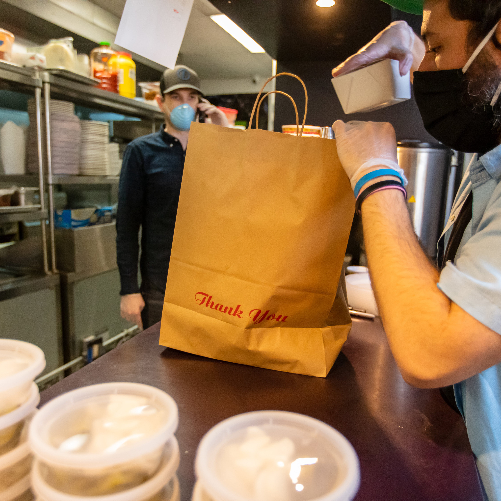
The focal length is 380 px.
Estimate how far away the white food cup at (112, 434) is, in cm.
32.3
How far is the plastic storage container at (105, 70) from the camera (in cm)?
256.6
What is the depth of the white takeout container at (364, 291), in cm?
118.2
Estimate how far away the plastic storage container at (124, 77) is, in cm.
267.2
